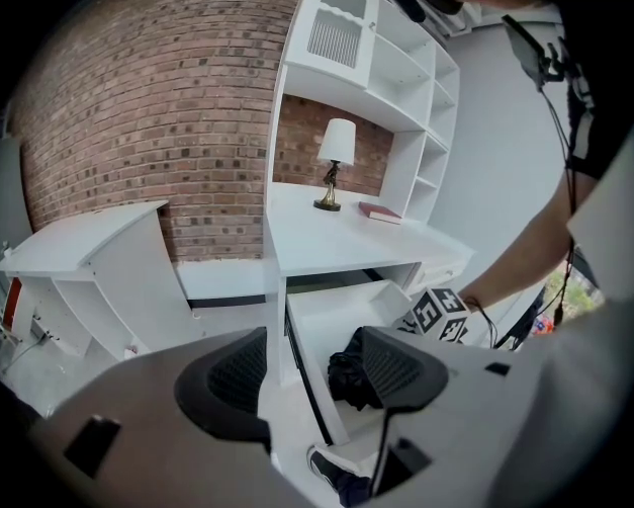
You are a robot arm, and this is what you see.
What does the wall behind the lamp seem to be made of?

It seems to be made of reddish-brown bricks.

In this picture, how far from the camera is the spot at (x=315, y=322) (cm)? Number only.

39.4

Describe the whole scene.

A white desk with shelves above it stands against a brick-patterned wall, with a lamp and a red book on top. One of its drawers is pulled open and has something black inside. A person's arm reaches in from the right, near a cube covered in black and white markers, and another white piece of furniture stands on the left.

Check the photo: how much farther is the spot at (x=344, y=379) than the spot at (x=444, y=325) (cm)? Number only.

4.3

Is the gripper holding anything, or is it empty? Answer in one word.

Unclear

Give the depth of the spot at (x=353, y=188) relative to the camera. Answer in cm. Number only.

93.8

